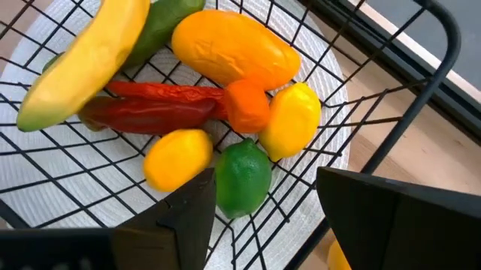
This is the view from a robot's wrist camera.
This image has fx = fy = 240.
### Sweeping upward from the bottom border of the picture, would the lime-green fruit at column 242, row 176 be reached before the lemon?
yes

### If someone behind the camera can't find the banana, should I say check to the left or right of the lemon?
left

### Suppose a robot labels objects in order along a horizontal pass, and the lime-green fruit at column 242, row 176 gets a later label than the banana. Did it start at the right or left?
left

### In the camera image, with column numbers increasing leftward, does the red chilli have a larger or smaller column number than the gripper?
larger

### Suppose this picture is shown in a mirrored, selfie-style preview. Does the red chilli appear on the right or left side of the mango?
right

